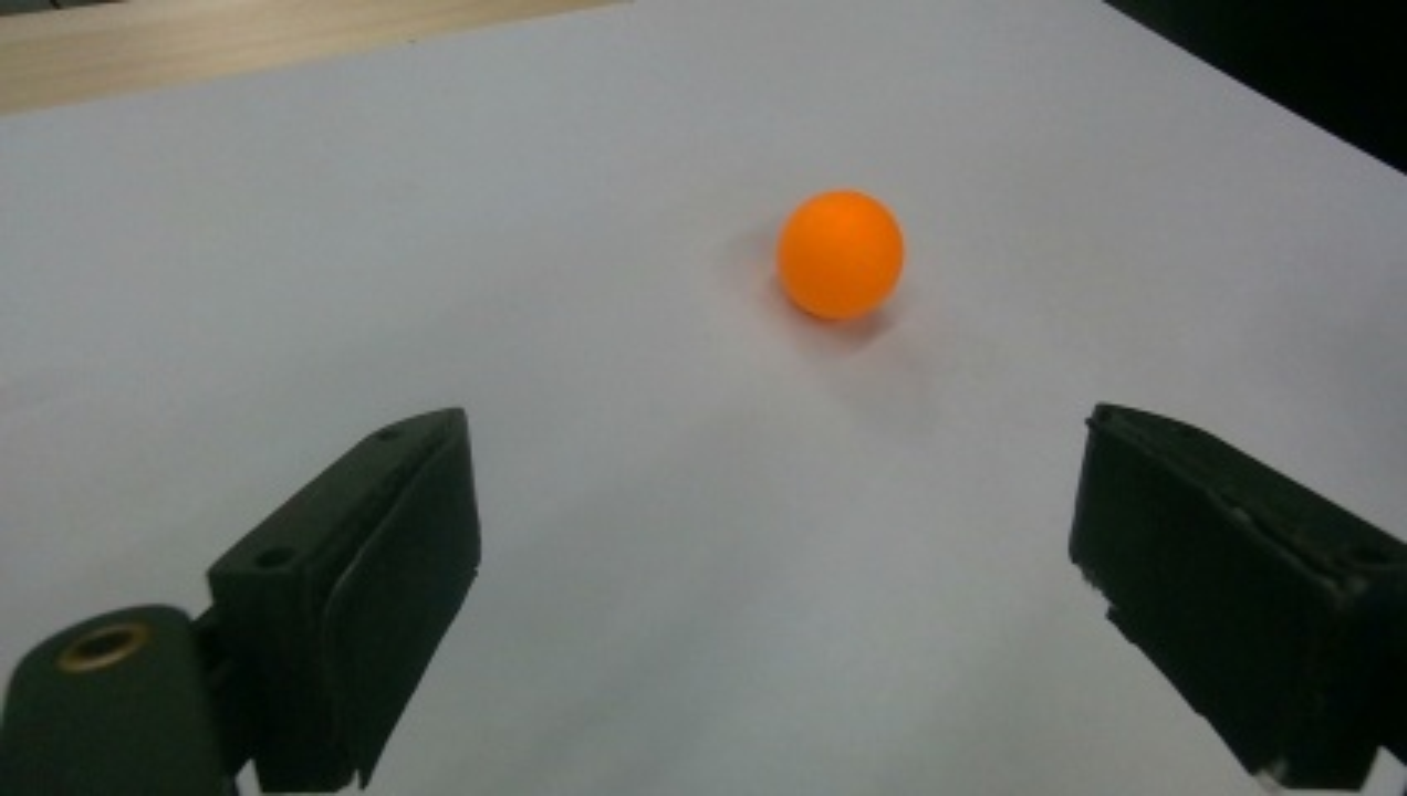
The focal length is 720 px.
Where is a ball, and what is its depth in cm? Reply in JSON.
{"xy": [837, 253], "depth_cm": 21.5}
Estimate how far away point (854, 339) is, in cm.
23.6
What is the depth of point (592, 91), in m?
0.290
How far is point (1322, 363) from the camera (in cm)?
27.4
